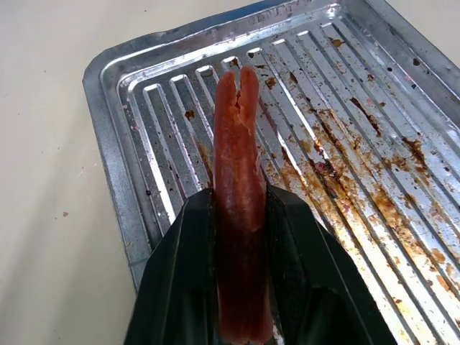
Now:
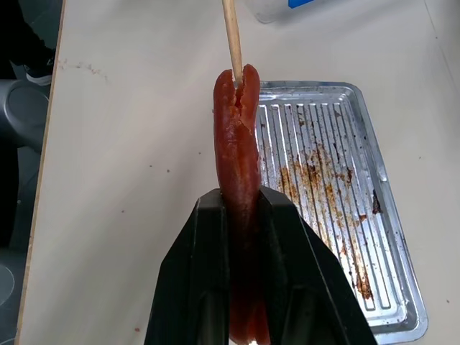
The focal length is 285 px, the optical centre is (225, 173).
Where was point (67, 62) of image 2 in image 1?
out of view
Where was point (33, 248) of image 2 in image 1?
out of view
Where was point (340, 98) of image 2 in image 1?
[330, 14]
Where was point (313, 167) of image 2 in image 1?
[327, 163]
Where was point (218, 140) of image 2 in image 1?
on the gripper
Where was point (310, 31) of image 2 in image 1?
out of view
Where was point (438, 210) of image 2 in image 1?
out of view
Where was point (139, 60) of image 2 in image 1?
out of view
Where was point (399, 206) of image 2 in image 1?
out of view
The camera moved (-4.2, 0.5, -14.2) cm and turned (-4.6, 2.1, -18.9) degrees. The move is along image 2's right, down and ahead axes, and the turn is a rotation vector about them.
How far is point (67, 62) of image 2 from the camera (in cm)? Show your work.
Match in image 1: out of view, so can't triangulate
Depth by eye: about 26.6 cm
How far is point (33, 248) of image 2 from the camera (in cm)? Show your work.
Match in image 1: out of view, so can't triangulate
Depth by eye: about 22.0 cm
